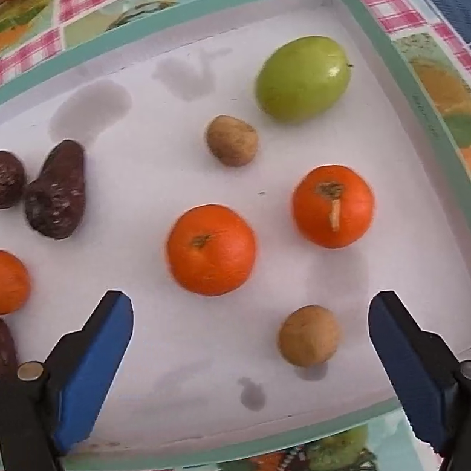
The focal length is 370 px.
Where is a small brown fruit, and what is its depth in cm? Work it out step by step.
Pixel: (231, 139)
Edges: (205, 133), (256, 150)
Size in pixels = √((256 − 205)² + (150 − 133)²) = 54 px
True size ≈ 2.6 cm
Depth = focal length × true size ÷ size in pixels = 370 × 2.6 ÷ 54 = 17.8 cm
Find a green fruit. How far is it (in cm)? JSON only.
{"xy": [308, 73], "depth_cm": 16.5}
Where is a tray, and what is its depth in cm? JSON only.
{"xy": [204, 387], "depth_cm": 15.5}
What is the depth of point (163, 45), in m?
0.219
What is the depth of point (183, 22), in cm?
21.0
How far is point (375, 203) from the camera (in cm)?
17.3
